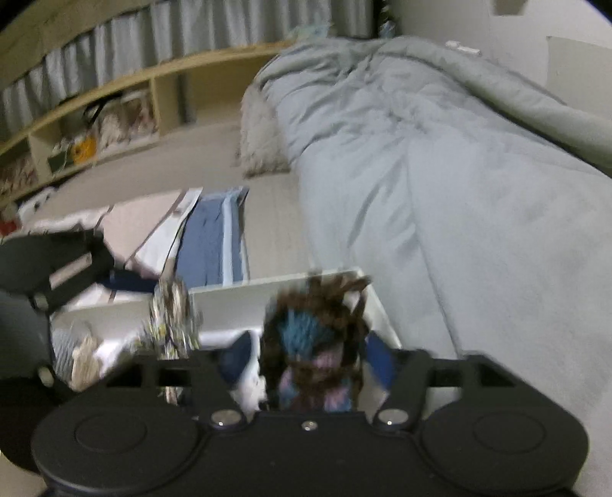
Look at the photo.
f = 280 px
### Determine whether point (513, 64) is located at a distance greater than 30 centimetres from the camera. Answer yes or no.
yes

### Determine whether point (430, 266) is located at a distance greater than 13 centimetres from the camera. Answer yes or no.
yes

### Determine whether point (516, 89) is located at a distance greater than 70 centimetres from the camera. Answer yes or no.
no

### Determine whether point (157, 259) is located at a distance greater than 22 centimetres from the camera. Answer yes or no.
yes

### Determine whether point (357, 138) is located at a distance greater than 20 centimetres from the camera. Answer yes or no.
yes

